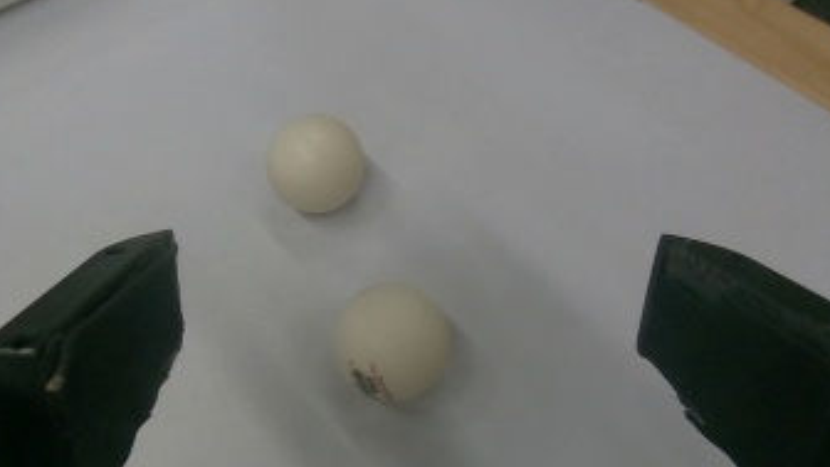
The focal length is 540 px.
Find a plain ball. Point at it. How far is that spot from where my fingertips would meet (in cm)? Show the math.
Where the fingertips would meet: at (397, 260), depth ≈ 11.2 cm
Plain ball: at (317, 161), depth ≈ 20.2 cm
Ahead = object depth - fingertip depth = 20.2 - 11.2 = 9.0 cm
Right of the fingertips ≈ -2.3 cm
Down from the fingertips ≈ -3.2 cm
Straight-line distance = √(ahead² + right² + down²) = √(9.0² + (-2.3)² + (-3.2)²) = 9.8 cm
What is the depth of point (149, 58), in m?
0.274
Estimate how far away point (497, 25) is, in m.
0.291
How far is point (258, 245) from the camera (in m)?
0.223
